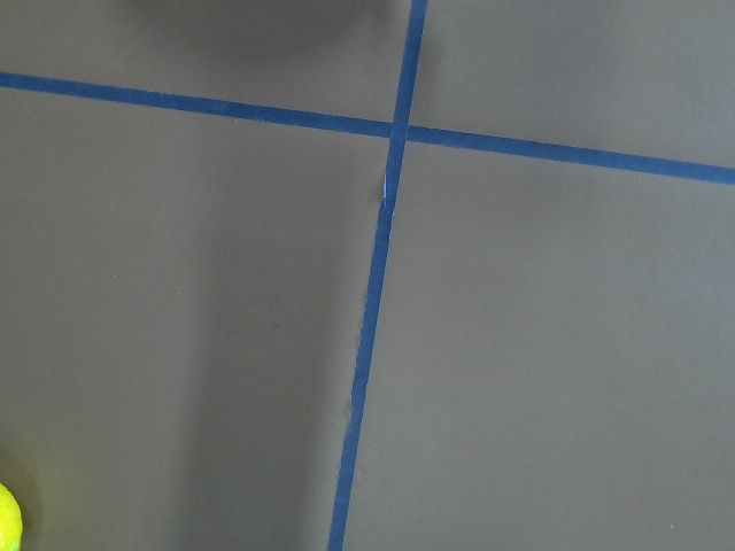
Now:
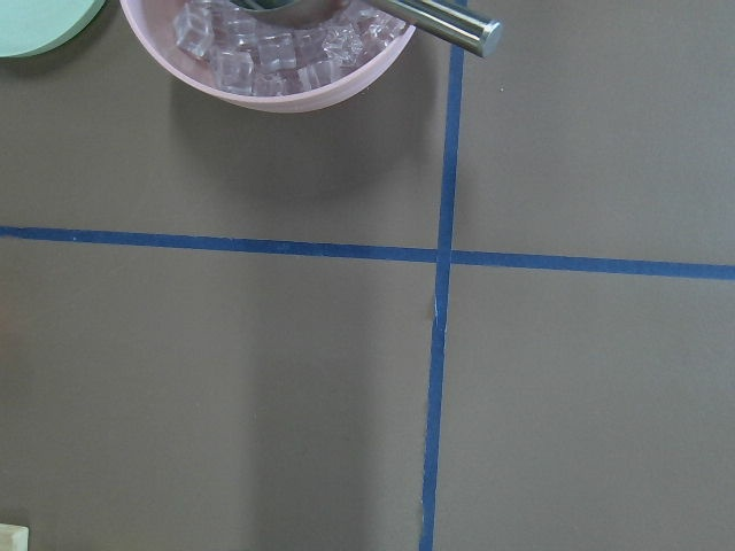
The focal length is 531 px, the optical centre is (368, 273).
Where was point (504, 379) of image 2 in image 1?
[452, 273]
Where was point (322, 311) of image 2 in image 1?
[258, 183]
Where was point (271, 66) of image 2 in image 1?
out of view
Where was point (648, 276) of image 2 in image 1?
[622, 170]
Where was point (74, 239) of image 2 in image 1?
out of view
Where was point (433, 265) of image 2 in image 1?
[386, 141]
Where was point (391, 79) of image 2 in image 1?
out of view
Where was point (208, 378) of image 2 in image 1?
[128, 248]
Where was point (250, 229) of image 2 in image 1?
[185, 84]
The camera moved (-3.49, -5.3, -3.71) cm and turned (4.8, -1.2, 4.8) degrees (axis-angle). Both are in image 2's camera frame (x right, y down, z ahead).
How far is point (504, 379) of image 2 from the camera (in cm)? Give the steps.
In image 1: (452, 273)
Lens distortion: small
With the camera's turn undone = (452, 273) rotated by (-4.8, 1.2, -4.8) degrees = (465, 310)
Disparity in y = 310 − 379 = -69 px
Pixels from centre = 310 − 273 = 37 px
Depth = (focal length × move down − pixels from centre × move ahead) / disparity = (531 × (-5.3) − 37 × (-3.71)) / (-69) = (-2814.3 − (-137.27)) / (-69) = -2677.03 / (-69) = 38.8 cm
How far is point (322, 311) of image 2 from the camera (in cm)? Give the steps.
In image 1: (258, 183)
Lens distortion: small
With the camera's turn undone = (258, 183) rotated by (-4.8, 1.2, -4.8) degrees = (265, 237)
Disparity in y = 237 − 311 = -74 px
Pixels from centre = 237 − 273 = -36 px
Depth = (focal length × move down − pixels from centre × move ahead) / disparity = (531 × (-5.3) − (-36) × (-3.71)) / (-74) = (-2814.3 − 133.56) / (-74) = -2947.86 / (-74) = 39.8 cm
